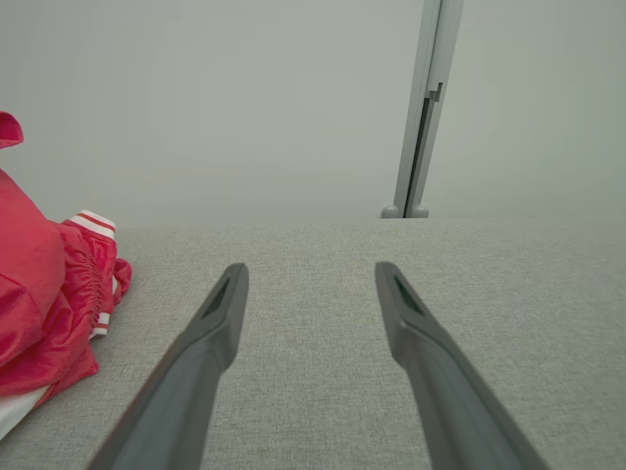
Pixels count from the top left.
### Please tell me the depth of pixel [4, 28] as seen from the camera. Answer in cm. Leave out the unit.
55.9

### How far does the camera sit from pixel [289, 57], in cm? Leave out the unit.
60.7

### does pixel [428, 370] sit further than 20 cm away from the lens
No

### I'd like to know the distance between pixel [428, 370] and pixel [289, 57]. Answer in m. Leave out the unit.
0.652

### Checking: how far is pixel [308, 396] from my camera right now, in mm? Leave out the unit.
196

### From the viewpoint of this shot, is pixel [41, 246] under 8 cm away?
No

